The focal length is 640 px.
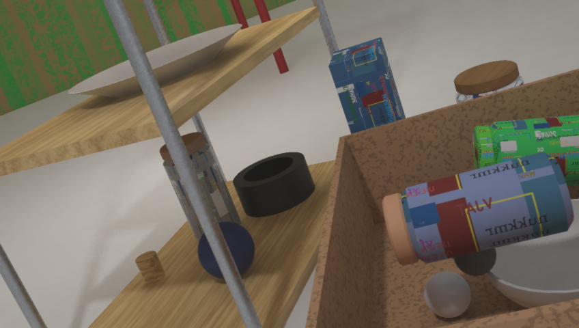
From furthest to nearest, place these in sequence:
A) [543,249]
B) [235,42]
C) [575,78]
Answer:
[235,42]
[575,78]
[543,249]

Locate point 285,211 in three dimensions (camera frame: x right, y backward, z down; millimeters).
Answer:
(-5, -879, 65)

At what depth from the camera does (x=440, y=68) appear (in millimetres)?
1330

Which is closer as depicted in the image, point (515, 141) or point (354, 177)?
point (515, 141)

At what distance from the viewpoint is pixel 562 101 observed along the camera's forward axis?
690 millimetres

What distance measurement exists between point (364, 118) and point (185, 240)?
1.086 ft

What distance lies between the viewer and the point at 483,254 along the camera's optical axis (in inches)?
19.87

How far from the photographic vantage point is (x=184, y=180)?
538mm

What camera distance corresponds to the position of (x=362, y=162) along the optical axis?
2.450ft

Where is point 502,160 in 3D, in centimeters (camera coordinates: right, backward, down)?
(20.2, -60.7, -0.3)

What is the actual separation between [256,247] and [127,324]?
7.07 inches

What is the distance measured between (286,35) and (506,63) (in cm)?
26.3

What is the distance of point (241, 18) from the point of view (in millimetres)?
2178

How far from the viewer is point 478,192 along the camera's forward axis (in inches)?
18.34

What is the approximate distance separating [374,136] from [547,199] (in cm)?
30.0

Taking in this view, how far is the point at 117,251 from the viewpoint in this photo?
3.276ft

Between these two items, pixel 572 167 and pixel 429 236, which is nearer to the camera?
pixel 429 236
